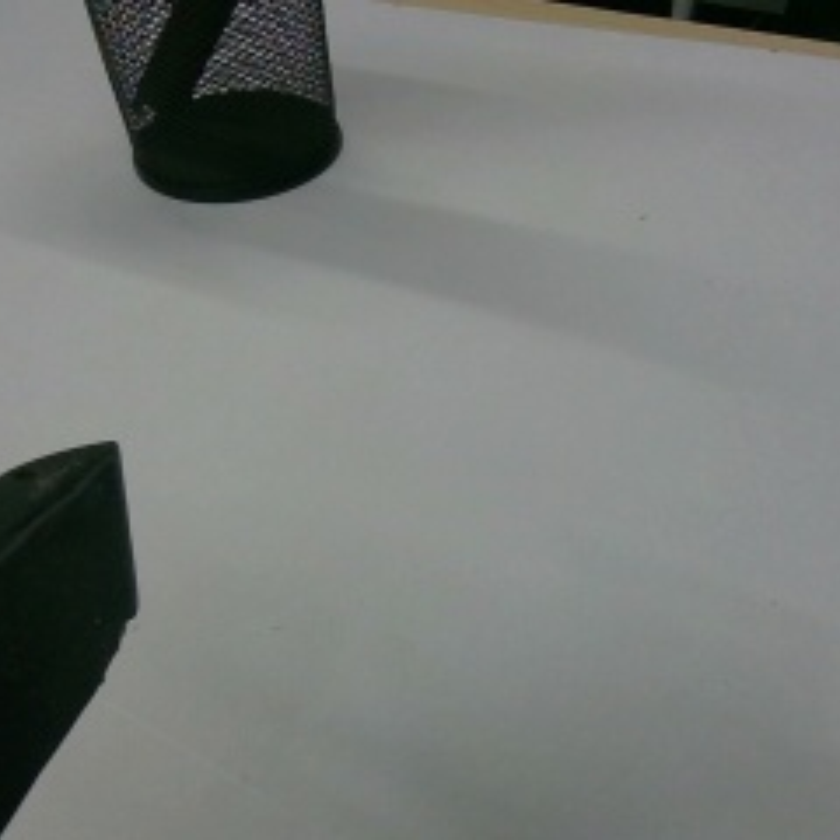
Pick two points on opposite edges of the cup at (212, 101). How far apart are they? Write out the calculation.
Actual size ~ 7.7 cm
Opposite edges: (117, 101), (334, 101)
Size in the image = 334 - 117 = 217 px
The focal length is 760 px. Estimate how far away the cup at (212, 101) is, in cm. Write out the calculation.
Distance from the camera = focal length * actual size / size in the image = 760 * 7.7 / 217 = 27.0 cm
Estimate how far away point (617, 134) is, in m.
0.31
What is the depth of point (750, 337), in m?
0.22
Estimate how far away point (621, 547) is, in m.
0.17
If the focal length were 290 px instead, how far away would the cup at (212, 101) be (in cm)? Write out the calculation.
Distance from the camera = focal length * actual size / size in the image = 290 * 7.7 / 217 = 10.3 cm
